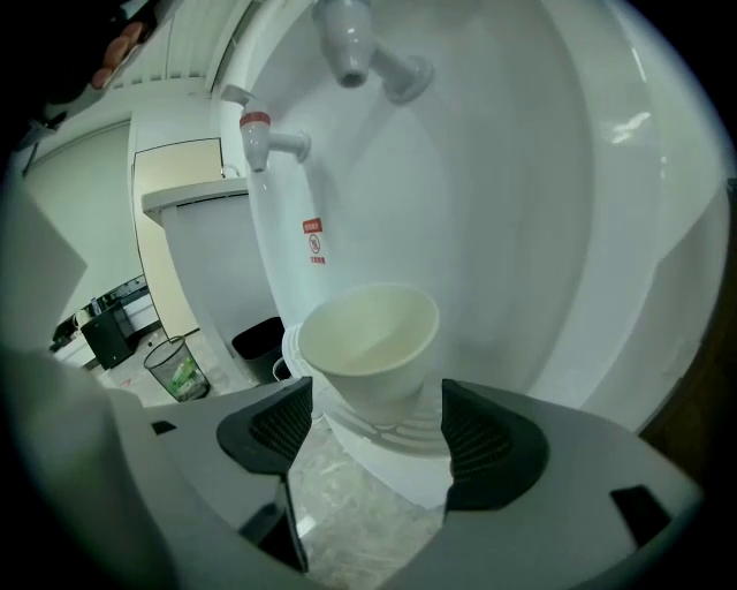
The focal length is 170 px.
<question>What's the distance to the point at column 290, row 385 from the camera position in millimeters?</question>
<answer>75</answer>
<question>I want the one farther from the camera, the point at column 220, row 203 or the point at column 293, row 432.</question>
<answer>point at column 220, row 203</answer>
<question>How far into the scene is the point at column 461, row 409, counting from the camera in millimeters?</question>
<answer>62</answer>
